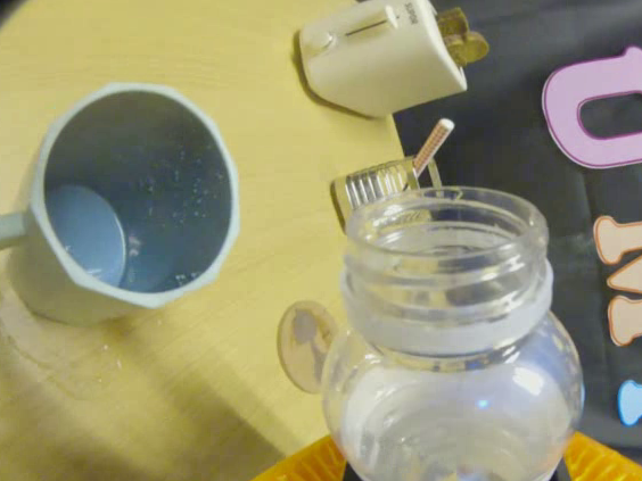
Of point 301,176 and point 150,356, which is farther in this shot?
point 301,176

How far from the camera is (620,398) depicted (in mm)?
620

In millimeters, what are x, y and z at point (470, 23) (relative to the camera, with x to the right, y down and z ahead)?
(275, -592, 680)

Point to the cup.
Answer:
(126, 201)

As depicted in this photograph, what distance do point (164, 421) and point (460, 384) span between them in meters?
0.187

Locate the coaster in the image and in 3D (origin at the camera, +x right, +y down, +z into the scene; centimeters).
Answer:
[305,346], at (-1.6, 9.6, 29.5)

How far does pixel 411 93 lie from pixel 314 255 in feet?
0.936

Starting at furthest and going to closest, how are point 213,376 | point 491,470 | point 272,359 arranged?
point 272,359 → point 213,376 → point 491,470

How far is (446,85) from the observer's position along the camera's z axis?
436mm

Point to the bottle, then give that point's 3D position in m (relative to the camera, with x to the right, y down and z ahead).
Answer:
(453, 366), at (0.026, 0.030, 0.069)

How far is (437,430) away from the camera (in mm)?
71

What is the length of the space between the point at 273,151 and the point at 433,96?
0.274m

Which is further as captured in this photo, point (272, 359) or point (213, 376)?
point (272, 359)

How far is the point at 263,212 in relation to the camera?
32.3 centimetres

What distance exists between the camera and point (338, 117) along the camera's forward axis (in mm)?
474

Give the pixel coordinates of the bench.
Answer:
(104, 400)

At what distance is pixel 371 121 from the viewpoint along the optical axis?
1.857 feet

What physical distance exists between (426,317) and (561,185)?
2.482 ft

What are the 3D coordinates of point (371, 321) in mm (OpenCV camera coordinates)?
(10, 19, 75)

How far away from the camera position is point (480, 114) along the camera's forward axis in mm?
708

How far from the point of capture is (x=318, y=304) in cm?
32.6
